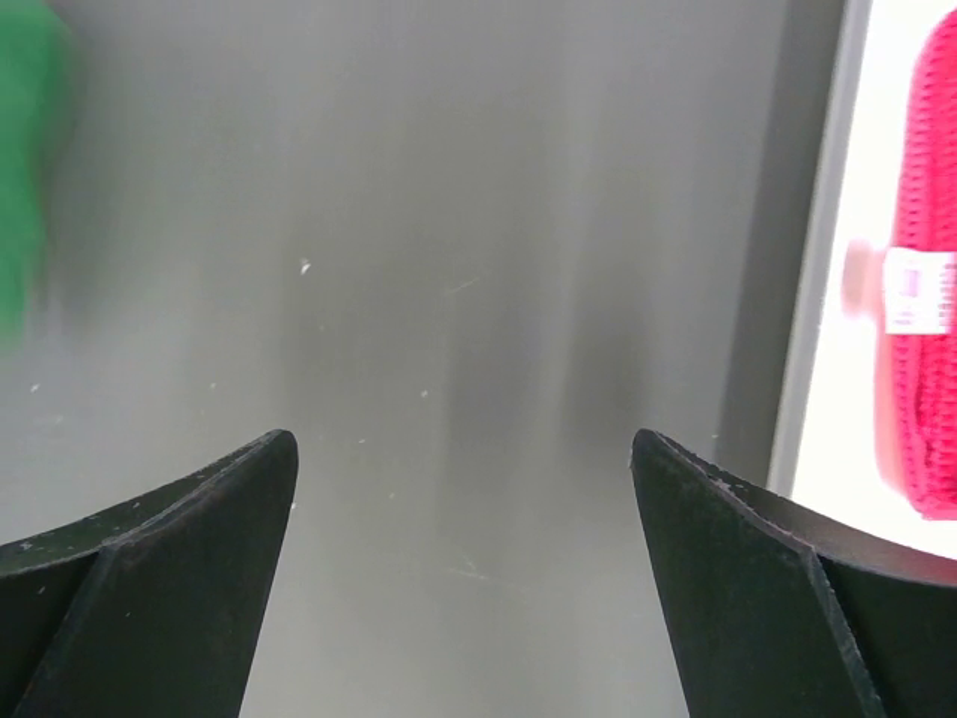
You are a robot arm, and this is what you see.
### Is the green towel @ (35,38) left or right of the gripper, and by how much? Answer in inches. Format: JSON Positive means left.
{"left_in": 8.3}

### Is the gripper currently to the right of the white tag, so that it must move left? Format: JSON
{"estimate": false}

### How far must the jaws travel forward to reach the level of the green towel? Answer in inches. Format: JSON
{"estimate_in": 8.7}

